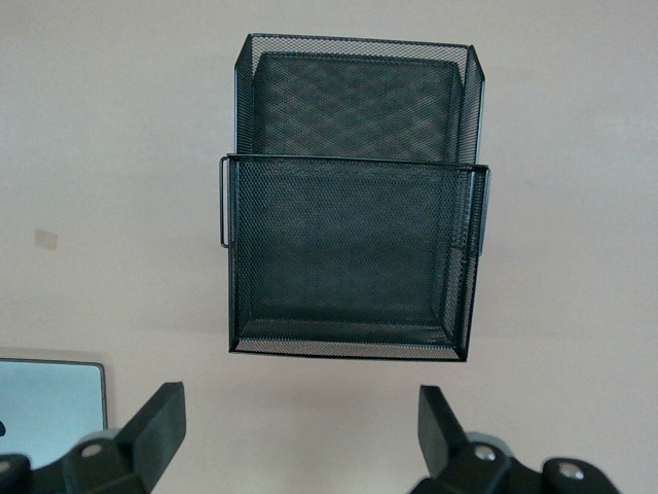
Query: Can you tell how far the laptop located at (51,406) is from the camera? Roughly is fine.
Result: around 58 centimeters
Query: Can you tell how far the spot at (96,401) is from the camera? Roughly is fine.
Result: around 58 centimeters
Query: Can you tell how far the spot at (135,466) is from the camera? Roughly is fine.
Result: around 11 centimeters
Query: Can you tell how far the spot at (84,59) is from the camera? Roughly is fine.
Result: around 50 centimeters
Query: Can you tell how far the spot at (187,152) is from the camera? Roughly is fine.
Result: around 52 centimeters
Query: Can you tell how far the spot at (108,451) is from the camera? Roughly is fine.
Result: around 11 centimeters
